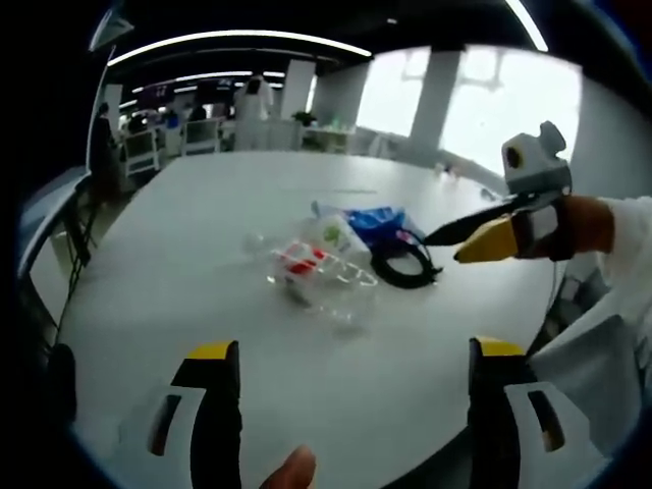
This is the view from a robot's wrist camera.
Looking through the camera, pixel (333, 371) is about 18 cm away.
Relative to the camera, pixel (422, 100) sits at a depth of 256 cm.
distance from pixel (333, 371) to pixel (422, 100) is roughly 357 cm
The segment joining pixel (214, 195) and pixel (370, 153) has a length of 286 cm.
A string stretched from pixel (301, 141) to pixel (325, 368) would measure 139 cm.
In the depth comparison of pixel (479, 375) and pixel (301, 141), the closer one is pixel (479, 375).
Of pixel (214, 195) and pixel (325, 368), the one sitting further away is pixel (214, 195).
